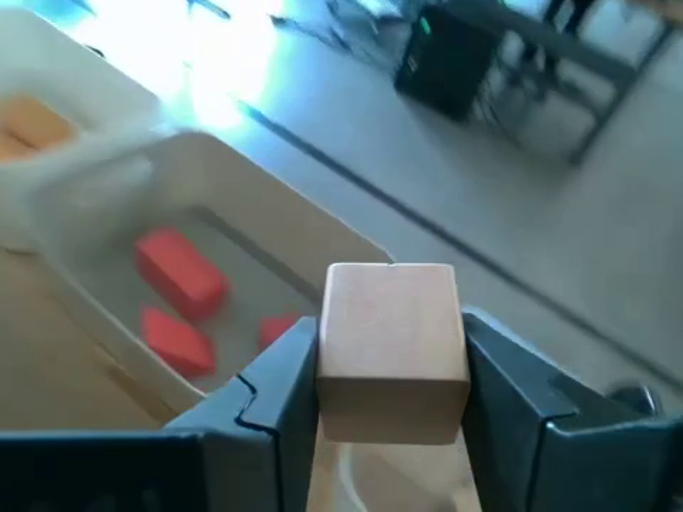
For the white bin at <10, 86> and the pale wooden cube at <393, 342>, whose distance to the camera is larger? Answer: white bin
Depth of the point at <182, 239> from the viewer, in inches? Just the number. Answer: 12.7
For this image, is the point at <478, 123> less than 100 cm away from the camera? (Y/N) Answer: N
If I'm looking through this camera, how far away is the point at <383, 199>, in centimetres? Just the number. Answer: 202.4
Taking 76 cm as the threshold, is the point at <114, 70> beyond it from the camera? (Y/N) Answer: N
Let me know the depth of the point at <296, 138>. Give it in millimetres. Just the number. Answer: 2186
